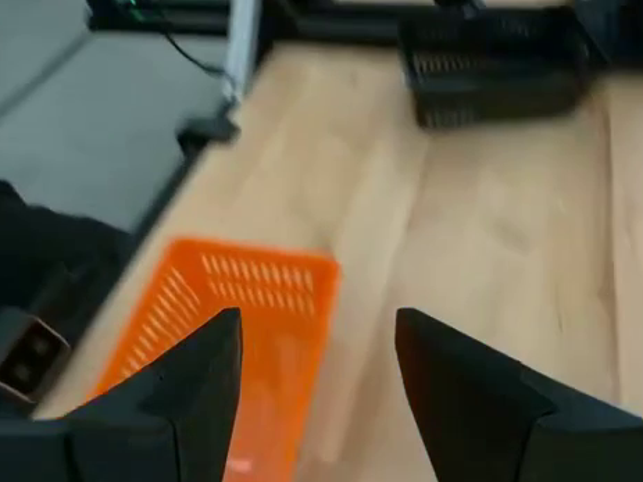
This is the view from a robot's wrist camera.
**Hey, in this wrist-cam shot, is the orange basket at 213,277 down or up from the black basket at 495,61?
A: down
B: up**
A

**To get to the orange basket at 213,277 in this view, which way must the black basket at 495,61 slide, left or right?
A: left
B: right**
A

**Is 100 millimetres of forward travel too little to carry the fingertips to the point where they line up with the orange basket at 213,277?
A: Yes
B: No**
A

